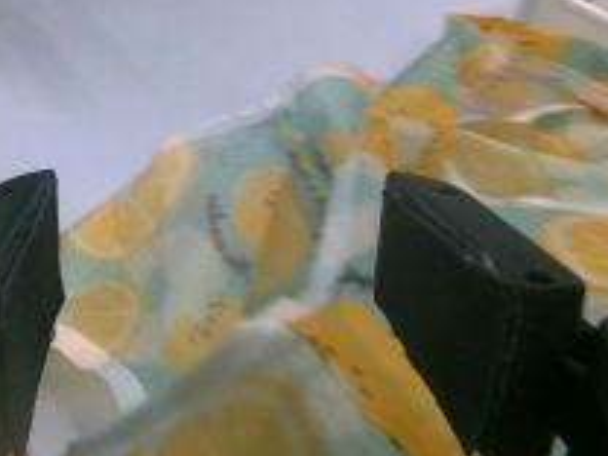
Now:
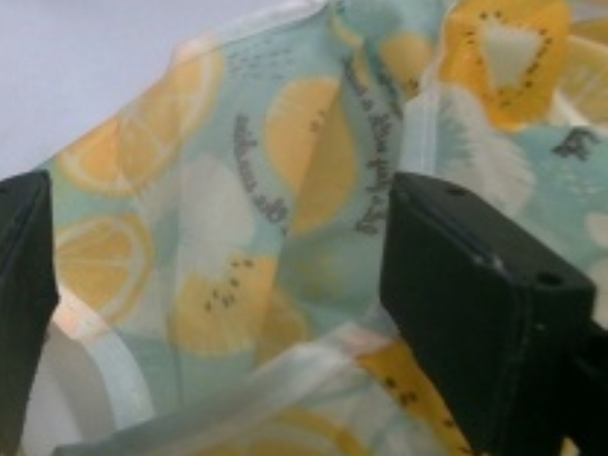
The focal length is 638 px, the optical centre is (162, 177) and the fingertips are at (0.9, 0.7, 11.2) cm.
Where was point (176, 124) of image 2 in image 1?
[161, 201]
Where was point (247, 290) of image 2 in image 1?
[221, 325]
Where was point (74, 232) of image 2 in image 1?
[80, 291]
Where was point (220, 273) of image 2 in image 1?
[200, 312]
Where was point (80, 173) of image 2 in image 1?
[84, 245]
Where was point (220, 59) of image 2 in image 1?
[194, 151]
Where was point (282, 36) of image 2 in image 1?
[242, 134]
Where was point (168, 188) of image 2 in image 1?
[155, 252]
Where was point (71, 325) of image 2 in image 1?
[82, 358]
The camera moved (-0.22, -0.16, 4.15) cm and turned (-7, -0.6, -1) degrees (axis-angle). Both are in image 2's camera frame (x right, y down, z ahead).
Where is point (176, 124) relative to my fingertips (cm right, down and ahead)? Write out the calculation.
Same point in image 1: (161, 201)
Lens distortion: small
Corrected for the turn = (161, 201) rotated by (7, 0.6, 1) degrees = (168, 123)
Shift in x = 168 - 176 = -8 px, too small to triangulate
Depth ≈ 16.8 cm
Right of the camera = (x - centre x) × depth / focal length = (176 - 162) × 16.8 / 638 = 0.4 cm
Down from the camera = (y - centre y) × depth / focal length = (124 - 177) × 16.8 / 638 = -1.4 cm
From the fingertips = (right, down, depth) - fingertips = (0.4, -1.4, 16.8) - (0.9, 0.7, 11.2) = (-0.5, -2.1, 5.6) cm
Would the fingertips close on that exact spot? no
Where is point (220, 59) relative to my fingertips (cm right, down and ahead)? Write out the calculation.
Same point in image 1: (194, 151)
Lens distortion: small
Corrected for the turn = (194, 151) rotated by (7, 0.6, 1) degrees = (202, 73)
Shift in x = 202 - 220 = -18 px
Pixels from centre = 202 - 162 = 40 px
Depth = (focal length × move right - pixels from centre × move ahead) / shift = (638 × (-0.22) - 40 × 4.15) / (-18) = (-140.36 - 166) / (-18) = -306.36 / (-18) = 17.0 cm
Right of the camera = (x - centre x) × depth / focal length = (220 - 162) × 17.0 / 638 = 1.5 cm
Down from the camera = (y - centre y) × depth / focal length = (59 - 177) × 17.0 / 638 = -3.1 cm
From the fingertips = (right, down, depth) - fingertips = (1.5, -3.1, 17.0) - (0.9, 0.7, 11.2) = (0.6, -3.8, 5.8) cm
Would the fingertips close on that exact spot? no
